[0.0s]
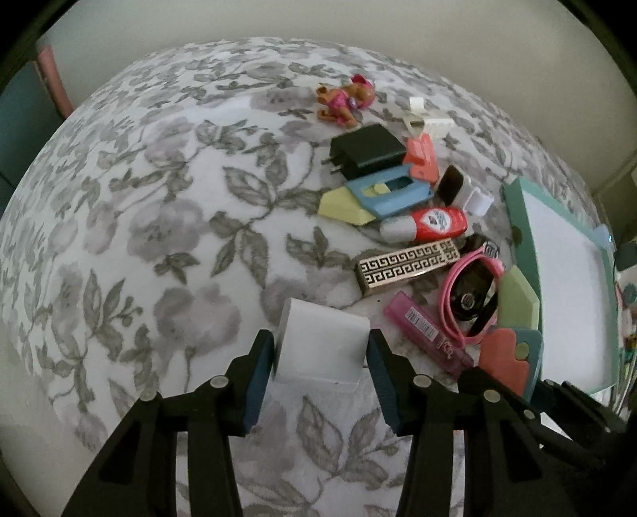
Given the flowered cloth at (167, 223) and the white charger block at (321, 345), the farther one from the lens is the flowered cloth.
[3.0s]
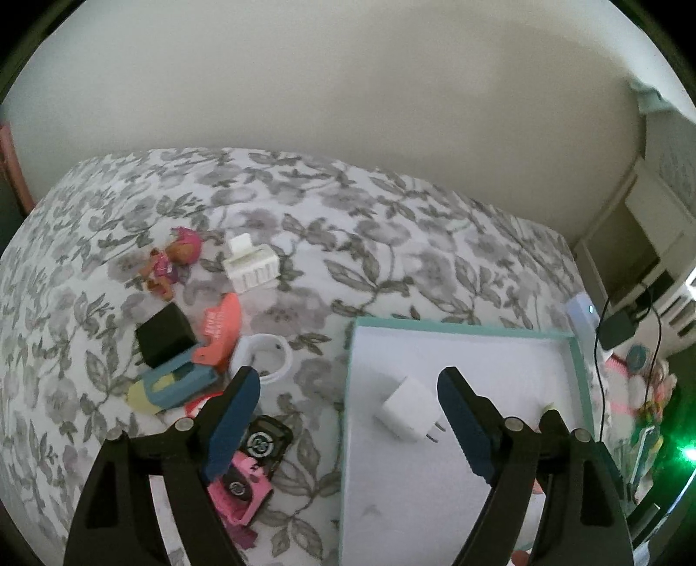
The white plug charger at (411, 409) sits 18.7 centimetres from the camera.
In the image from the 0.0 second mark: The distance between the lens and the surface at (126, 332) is 13.5 centimetres.
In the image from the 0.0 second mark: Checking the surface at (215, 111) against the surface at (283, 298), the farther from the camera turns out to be the surface at (215, 111).
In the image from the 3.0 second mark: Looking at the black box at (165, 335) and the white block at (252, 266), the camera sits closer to the black box.
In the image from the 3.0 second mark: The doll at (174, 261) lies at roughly 23.6 centimetres from the camera.
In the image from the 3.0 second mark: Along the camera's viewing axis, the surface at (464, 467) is 18.6 centimetres out.
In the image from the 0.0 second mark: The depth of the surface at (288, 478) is 11.4 centimetres.
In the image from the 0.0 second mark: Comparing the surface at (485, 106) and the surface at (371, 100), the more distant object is the surface at (485, 106).
